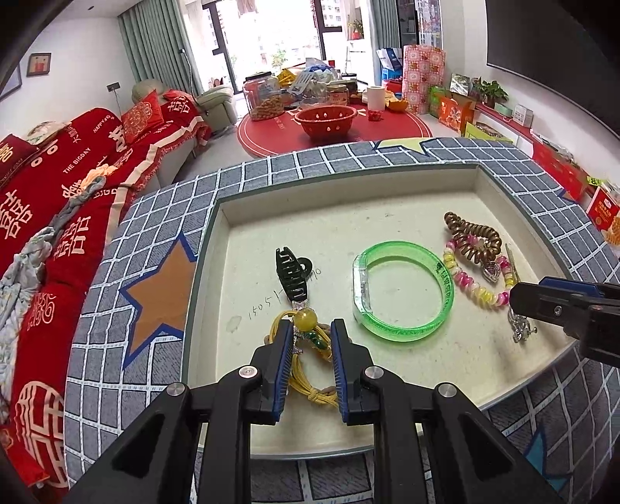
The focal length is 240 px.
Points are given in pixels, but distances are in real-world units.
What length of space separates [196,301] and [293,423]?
0.334ft

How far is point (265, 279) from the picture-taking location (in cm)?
18.8

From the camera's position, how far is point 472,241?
0.529 ft

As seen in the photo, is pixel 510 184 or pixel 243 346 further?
pixel 510 184

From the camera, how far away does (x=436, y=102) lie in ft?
5.56

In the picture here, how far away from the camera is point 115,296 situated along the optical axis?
8.03 inches

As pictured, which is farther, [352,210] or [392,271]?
[352,210]

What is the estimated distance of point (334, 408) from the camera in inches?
4.80

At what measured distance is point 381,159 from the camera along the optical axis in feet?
0.96

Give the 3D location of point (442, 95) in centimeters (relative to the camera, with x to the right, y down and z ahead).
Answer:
(122.4, -160.6, 158.5)

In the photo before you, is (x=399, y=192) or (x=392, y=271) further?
(x=399, y=192)

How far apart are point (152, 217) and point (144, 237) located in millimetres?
44

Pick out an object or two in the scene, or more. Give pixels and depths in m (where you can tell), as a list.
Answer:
- amber bead (306, 318): 0.133 m
- yellow cord bracelet (306, 387)
- red sofa (58, 202)
- green bangle (403, 291)

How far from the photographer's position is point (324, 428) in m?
0.12

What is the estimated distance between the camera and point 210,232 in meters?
0.19

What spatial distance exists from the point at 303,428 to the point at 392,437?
0.284 ft

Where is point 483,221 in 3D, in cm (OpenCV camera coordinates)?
(17.5, -4.4, 19.7)

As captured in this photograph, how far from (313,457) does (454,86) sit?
9.258 ft
